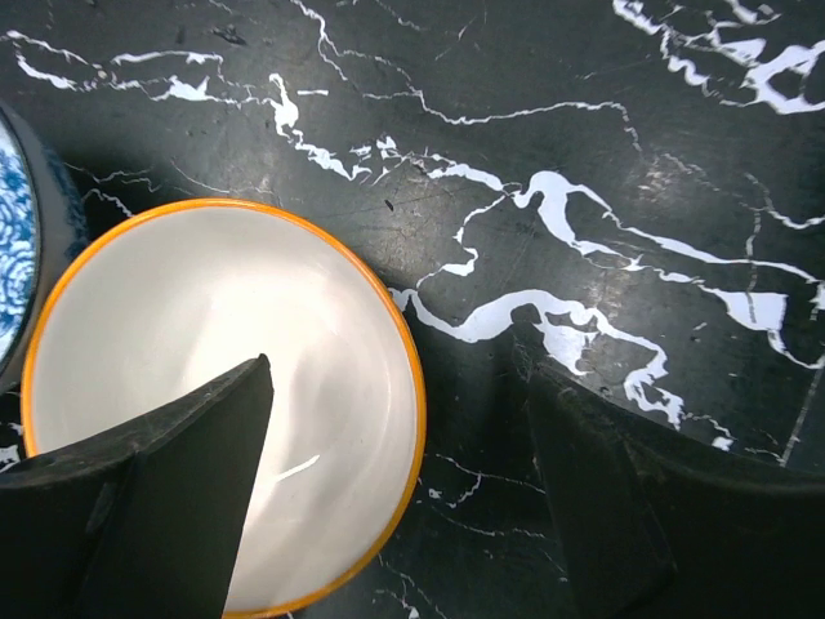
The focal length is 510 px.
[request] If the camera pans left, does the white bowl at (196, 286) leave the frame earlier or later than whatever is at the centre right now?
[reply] Later
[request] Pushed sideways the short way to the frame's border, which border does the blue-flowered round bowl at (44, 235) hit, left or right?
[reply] Left
